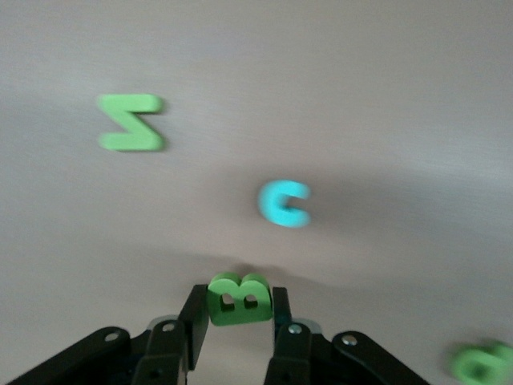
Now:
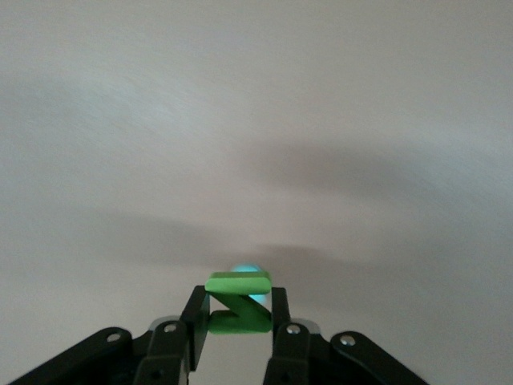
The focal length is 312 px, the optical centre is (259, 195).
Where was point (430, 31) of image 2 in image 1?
out of view
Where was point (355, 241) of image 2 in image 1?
[404, 128]
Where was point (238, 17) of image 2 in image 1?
out of view
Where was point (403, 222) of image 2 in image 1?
[464, 102]
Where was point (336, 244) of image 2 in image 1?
[380, 131]
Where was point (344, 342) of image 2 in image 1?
on the gripper
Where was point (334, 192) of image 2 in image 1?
[378, 62]
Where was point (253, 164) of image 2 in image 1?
[278, 27]
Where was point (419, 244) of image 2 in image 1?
[484, 131]
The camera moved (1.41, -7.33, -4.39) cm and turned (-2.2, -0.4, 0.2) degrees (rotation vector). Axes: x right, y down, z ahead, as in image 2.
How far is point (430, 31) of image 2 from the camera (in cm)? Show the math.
Same point in image 1: out of view, so can't triangulate
Depth ≈ 18.3 cm
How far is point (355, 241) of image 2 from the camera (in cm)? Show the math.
Same point in image 1: (404, 128)
Lens distortion: small
Corrected for the turn = (404, 128) rotated by (2.2, 0.4, -0.2) degrees = (408, 115)
Disparity in y = 115 - 241 = -126 px
Pixels from centre = 115 - 195 = -80 px
Depth = (focal length · move down - pixels from centre · move ahead) / disparity = (312 · (-7.33) - (-80) · (-4.39)) / (-126) = (-2286.96 - 351.2) / (-126) = -2638.16 / (-126) = 20.9 cm
